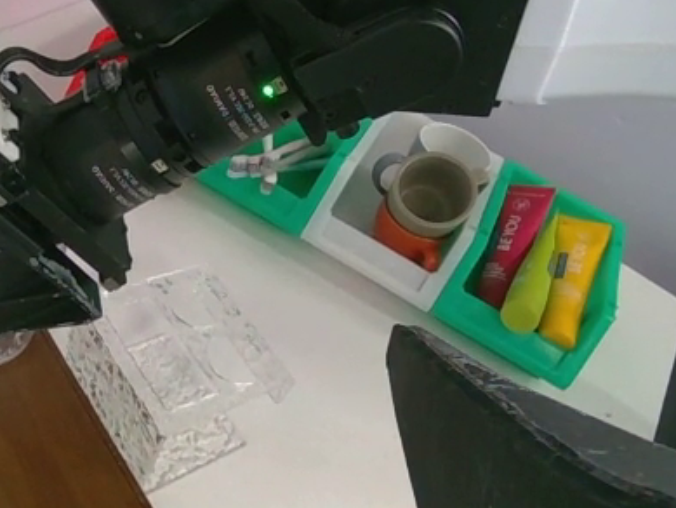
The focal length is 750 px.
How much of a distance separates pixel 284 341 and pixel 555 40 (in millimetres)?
355

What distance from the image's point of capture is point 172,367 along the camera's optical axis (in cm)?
42.3

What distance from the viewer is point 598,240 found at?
708 mm

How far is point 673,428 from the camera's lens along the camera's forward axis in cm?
71.5

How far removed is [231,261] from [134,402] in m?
0.22

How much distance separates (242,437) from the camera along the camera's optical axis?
0.50 m

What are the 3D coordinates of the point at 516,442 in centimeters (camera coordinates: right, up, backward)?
(2.1, -2.3, -9.7)

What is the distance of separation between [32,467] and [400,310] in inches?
13.56

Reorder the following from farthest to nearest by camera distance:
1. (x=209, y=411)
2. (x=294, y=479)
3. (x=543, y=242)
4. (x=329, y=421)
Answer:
(x=543, y=242) → (x=329, y=421) → (x=294, y=479) → (x=209, y=411)

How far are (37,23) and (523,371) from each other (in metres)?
0.58

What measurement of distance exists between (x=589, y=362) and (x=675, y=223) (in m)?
0.24

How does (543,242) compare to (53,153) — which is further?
(543,242)

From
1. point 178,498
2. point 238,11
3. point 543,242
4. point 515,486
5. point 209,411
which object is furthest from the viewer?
point 543,242

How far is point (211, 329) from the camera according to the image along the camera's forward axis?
45.6 centimetres

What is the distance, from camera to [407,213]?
0.61 meters

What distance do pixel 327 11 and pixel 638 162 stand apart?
0.66 m

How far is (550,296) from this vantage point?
648mm

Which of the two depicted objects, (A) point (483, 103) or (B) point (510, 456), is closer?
(B) point (510, 456)

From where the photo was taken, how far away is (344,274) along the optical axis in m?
0.66

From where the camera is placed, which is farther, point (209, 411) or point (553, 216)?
point (553, 216)

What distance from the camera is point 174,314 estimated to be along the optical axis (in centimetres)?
45.1

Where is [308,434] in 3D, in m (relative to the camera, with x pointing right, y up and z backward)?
(-0.022, -0.126, -0.528)

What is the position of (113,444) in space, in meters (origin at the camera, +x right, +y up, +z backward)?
(-0.135, -0.115, -0.433)
